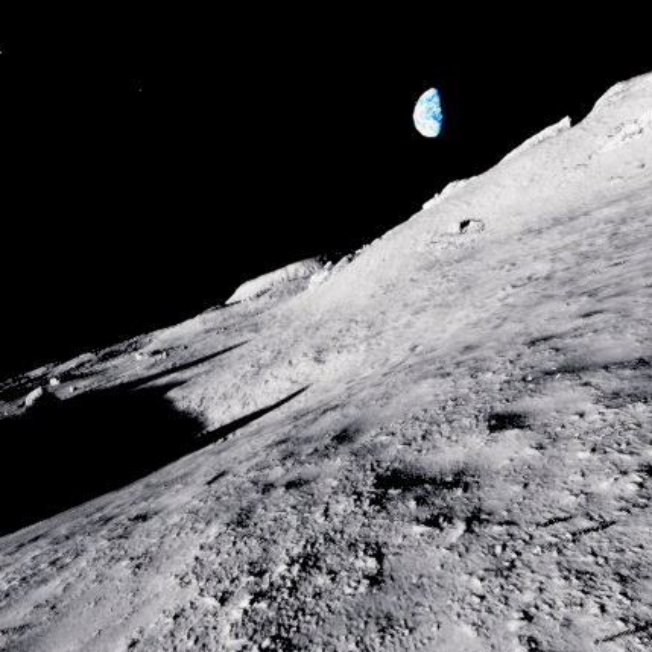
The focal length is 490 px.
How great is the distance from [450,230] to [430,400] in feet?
197

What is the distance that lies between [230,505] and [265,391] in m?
34.7

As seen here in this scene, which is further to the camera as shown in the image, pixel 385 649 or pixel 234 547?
pixel 234 547

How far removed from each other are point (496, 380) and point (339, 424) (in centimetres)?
231

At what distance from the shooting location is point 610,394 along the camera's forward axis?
3.55 meters

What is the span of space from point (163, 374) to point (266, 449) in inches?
3004

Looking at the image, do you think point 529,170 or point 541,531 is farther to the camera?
point 529,170

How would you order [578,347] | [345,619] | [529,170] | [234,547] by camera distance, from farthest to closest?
[529,170]
[578,347]
[234,547]
[345,619]

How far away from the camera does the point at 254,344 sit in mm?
73360

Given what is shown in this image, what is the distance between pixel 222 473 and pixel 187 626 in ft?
13.6

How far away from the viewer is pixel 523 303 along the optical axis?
46.9ft

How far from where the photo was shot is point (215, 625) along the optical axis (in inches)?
101

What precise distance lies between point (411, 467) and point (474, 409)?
1162 millimetres

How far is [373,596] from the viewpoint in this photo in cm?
223

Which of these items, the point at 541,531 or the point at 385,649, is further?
the point at 541,531

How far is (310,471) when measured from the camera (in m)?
4.81

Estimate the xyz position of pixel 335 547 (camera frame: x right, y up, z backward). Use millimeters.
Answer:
(55, -1327, -2873)

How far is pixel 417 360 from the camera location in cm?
1134

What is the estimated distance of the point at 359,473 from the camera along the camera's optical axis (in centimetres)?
414

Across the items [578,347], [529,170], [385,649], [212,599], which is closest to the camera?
[385,649]

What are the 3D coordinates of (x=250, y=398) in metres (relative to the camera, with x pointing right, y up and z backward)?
(-6.08, -5.92, -39.08)

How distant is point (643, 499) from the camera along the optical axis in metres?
2.15

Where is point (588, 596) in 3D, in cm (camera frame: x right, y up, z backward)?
(96, -99, -173)
